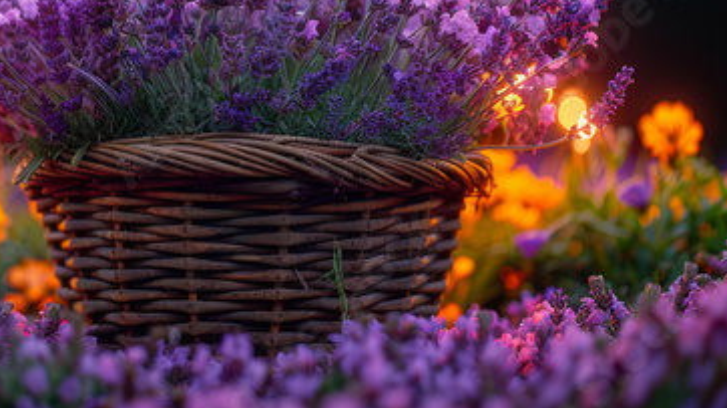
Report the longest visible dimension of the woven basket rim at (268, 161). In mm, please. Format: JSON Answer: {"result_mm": 285}
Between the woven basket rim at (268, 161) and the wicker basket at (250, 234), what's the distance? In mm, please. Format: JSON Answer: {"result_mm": 59}
